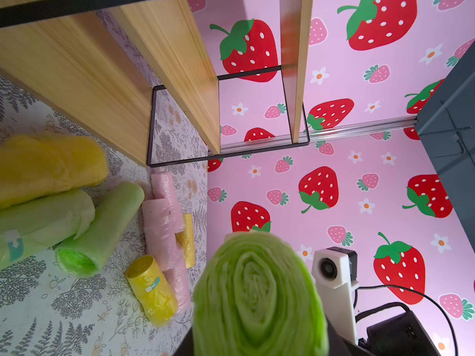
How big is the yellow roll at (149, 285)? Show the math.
Actual size ~ 13.4 cm
Endpoints: (135, 260), (170, 321)
Size in the image = sqrt((170 - 135)**2 + (321 - 260)**2) = 70 px
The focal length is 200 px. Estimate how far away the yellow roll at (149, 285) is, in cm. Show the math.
Depth = focal length * actual size / size in the image = 200 * 13.4 / 70 = 38.3 cm
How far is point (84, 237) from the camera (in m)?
0.262
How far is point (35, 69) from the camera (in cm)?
24.7
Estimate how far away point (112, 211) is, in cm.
30.8
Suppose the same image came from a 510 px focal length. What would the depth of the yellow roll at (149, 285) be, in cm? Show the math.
Depth = focal length * actual size / size in the image = 510 * 13.4 / 70 = 97.6 cm
